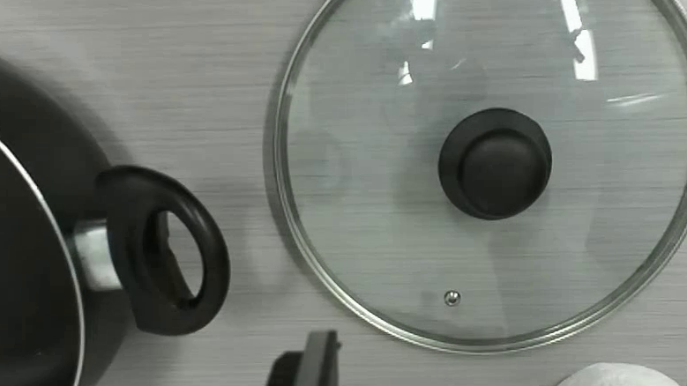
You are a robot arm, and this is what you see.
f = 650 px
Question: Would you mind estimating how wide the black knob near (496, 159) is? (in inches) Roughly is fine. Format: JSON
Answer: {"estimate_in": 2}

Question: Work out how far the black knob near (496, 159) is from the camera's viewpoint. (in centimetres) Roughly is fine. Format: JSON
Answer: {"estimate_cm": 33}

